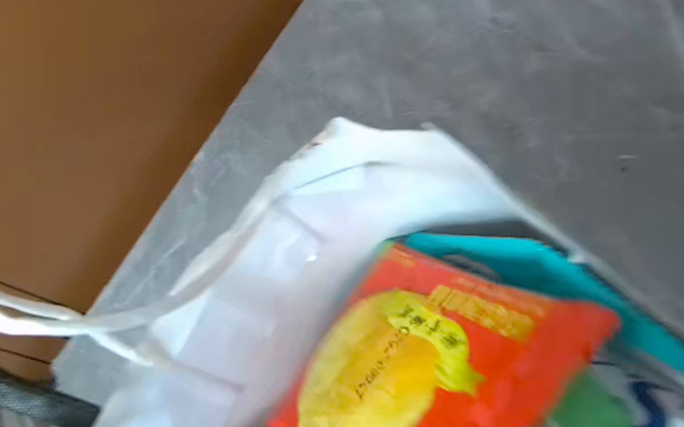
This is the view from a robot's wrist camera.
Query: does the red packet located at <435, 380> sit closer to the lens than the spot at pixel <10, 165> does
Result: Yes
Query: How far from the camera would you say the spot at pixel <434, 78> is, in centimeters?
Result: Roughly 50.7 centimeters
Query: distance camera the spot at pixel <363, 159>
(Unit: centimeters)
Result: Roughly 17.1 centimeters
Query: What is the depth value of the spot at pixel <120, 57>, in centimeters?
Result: Roughly 53.4 centimeters
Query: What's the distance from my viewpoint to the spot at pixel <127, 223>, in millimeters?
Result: Roughly 635 millimeters
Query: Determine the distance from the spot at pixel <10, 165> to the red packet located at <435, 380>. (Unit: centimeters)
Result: Roughly 48.5 centimeters
